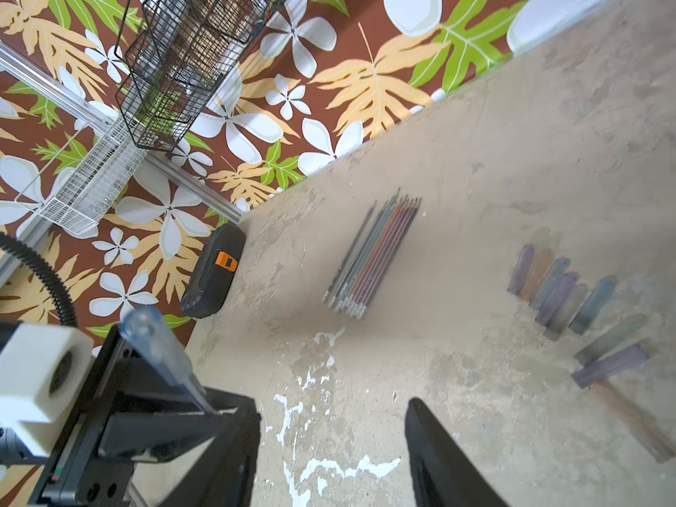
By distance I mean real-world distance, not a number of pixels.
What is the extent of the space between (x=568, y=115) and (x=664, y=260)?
0.609 ft

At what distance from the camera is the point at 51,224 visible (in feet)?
2.122

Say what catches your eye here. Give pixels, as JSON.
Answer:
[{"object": "clear bluish protective cover", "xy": [159, 347]}]

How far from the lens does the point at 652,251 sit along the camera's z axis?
8.97 inches

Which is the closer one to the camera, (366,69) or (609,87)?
(609,87)

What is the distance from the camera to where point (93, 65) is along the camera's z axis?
63.0cm

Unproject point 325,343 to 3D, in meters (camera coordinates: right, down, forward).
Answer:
(-0.020, 0.124, 0.421)

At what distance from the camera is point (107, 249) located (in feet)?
2.409

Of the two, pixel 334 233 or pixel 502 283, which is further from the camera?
pixel 334 233

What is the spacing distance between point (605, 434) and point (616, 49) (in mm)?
373

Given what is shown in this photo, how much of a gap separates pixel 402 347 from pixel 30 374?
0.305 meters

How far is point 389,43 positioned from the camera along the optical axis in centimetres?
48.3

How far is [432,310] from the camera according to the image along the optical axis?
1.083ft

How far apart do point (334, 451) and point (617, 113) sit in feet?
1.478

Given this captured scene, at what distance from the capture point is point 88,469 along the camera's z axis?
15.1 cm

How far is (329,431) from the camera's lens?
34.9cm

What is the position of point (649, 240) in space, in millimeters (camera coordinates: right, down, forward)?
(246, -10, 232)

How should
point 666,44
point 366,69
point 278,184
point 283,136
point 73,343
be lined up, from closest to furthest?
1. point 73,343
2. point 666,44
3. point 366,69
4. point 283,136
5. point 278,184
